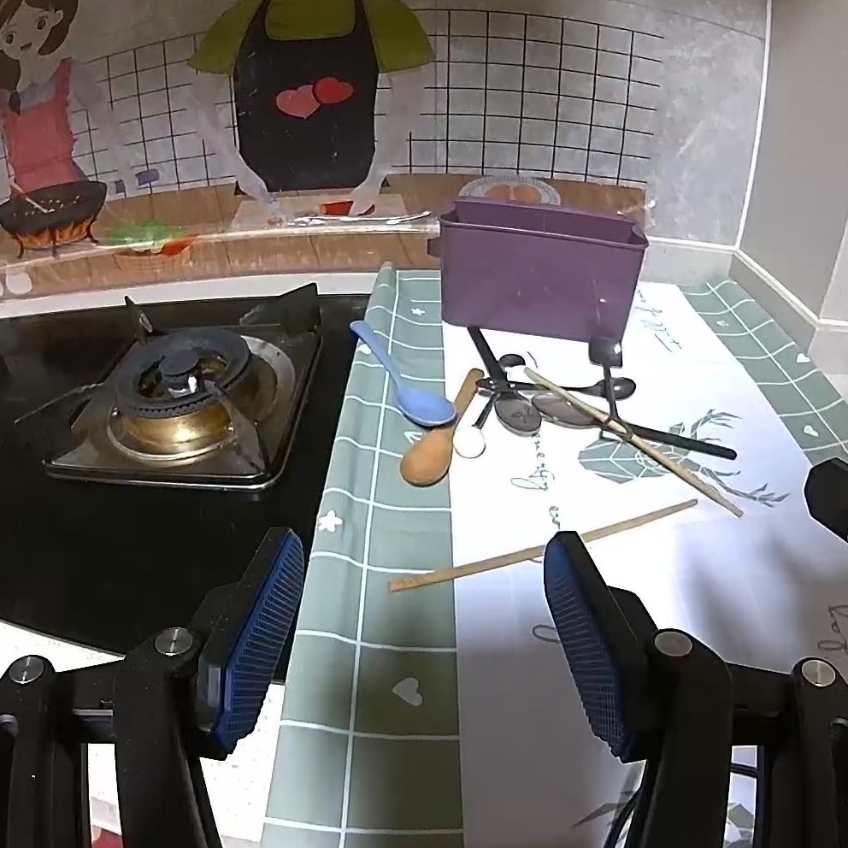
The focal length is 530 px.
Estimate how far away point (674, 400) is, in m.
0.408
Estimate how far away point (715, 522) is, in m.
0.299
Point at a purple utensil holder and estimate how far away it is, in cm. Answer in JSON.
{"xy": [558, 272], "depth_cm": 44.7}
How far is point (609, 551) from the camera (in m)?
0.287
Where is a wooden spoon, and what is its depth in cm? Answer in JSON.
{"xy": [426, 462], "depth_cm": 34.3}
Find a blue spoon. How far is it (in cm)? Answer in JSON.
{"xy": [430, 411], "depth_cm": 37.8}
